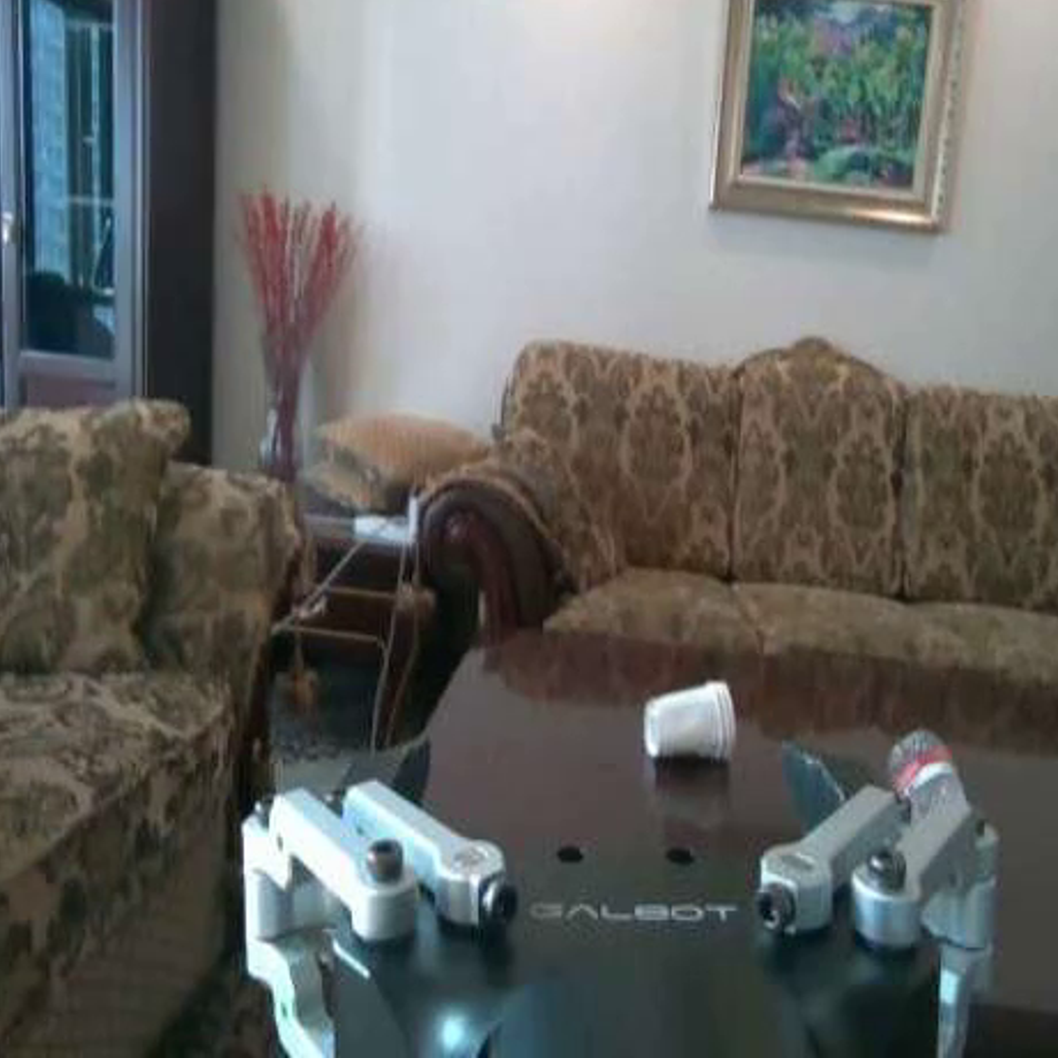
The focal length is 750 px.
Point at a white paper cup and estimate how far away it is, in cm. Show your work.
Pixel: (693, 721)
Edges: (642, 723), (734, 723)
Size in pixels = 734 − 642 = 92 px
Real size ≈ 11.8 cm
Distance = focal length × real size ÷ size in pixels = 750 × 11.8 ÷ 92 = 96.2 cm
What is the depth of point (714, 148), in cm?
266.1
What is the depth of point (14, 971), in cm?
79.3
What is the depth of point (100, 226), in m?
2.420
